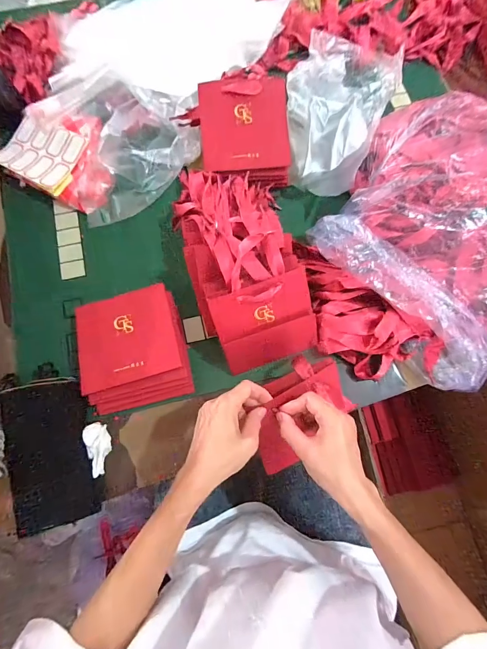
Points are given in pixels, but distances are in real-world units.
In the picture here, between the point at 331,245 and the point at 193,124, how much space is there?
1.119 feet

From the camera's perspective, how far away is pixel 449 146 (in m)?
0.430

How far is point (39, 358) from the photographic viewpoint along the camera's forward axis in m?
0.494

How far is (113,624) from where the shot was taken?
0.304 meters

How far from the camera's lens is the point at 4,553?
853 mm

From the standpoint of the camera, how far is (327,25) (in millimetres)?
632

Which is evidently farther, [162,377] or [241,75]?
[241,75]

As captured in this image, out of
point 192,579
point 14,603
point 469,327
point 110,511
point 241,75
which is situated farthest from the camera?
point 14,603

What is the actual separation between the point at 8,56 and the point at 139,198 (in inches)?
14.92

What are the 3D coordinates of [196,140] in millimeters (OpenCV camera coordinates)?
(-82, -321, 562)

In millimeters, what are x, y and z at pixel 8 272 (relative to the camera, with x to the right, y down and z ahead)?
(-382, -84, 524)

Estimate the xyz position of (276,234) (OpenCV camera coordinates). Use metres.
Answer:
(0.046, -0.124, 0.442)

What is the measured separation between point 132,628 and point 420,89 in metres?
0.954

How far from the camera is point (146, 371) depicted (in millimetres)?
451

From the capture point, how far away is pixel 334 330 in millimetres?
472

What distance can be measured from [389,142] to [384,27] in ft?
1.263

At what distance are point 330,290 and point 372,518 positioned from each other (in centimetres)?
29.0

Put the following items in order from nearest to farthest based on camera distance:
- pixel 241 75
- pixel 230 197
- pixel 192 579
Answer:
1. pixel 192 579
2. pixel 230 197
3. pixel 241 75

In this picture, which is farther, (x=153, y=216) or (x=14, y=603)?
(x=14, y=603)

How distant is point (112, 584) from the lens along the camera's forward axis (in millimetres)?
313

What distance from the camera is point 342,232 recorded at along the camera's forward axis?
0.450m

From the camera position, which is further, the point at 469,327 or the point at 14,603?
the point at 14,603

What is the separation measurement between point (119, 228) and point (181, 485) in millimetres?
424
